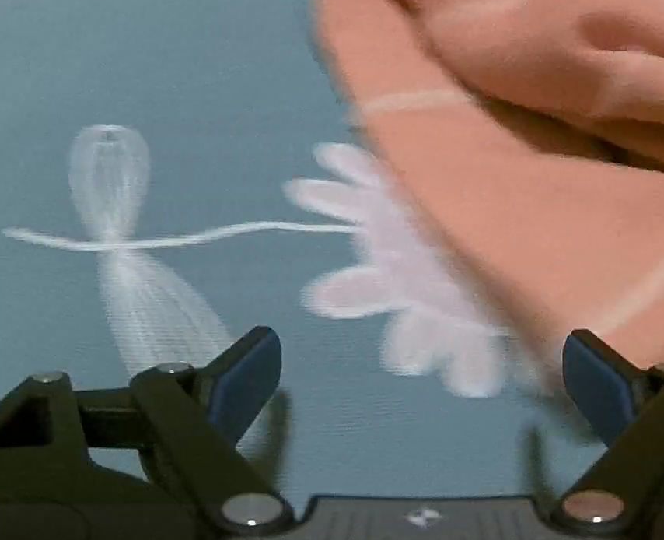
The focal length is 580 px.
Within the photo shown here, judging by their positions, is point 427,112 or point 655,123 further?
point 427,112

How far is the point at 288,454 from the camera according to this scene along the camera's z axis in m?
0.175

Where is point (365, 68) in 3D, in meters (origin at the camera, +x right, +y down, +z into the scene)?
(0.014, -0.094, 0.259)

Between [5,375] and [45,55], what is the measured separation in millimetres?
161

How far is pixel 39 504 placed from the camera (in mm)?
61

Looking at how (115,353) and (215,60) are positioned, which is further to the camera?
(215,60)

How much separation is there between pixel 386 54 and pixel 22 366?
0.212 metres

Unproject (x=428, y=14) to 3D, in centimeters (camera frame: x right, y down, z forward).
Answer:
(4.7, -13.1, 27.2)

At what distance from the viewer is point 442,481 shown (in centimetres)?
17.4

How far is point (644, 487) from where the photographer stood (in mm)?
62

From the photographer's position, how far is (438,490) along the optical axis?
0.566 ft

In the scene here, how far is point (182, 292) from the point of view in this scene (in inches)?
7.77

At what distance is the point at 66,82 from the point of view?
24.0 cm

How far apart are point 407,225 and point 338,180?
1.31 inches

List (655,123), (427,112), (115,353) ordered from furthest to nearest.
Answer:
(427,112)
(655,123)
(115,353)

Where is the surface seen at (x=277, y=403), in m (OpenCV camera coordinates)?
(-0.018, 0.043, 0.182)

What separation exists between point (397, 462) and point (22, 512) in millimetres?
135

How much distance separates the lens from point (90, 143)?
0.225 meters

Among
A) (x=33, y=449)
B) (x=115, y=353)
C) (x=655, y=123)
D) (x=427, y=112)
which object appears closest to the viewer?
(x=33, y=449)

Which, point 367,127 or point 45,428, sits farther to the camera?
point 367,127

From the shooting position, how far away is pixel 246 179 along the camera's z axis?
22.4 cm

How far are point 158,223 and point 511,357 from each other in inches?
5.42

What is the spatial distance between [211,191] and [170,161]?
0.023m
